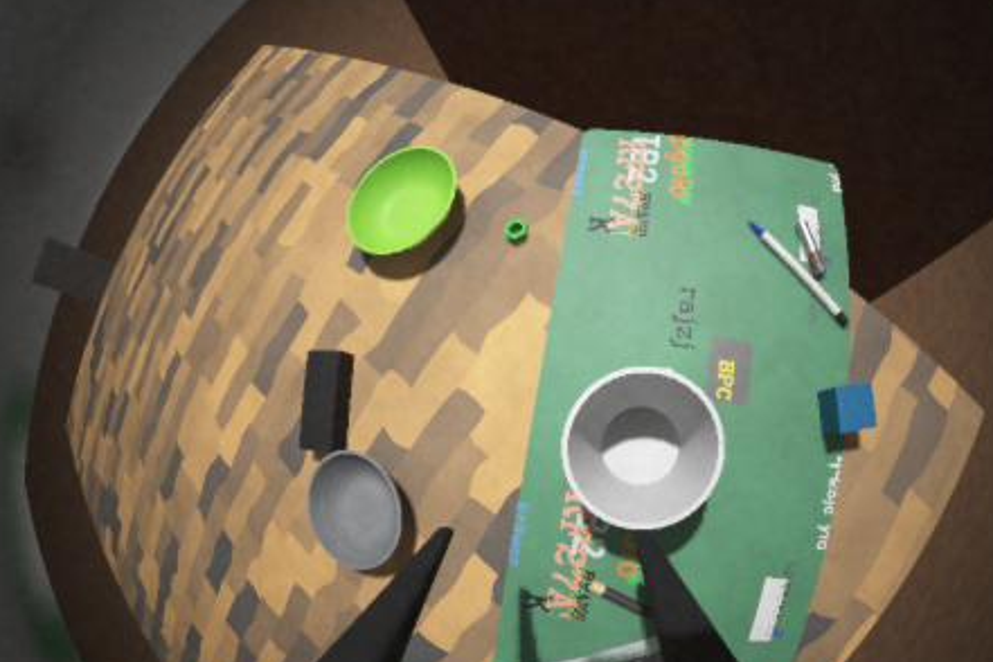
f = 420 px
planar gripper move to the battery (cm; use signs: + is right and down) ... [19.6, -13.6]
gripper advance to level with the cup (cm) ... 12.1
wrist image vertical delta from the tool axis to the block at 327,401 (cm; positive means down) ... -1.3
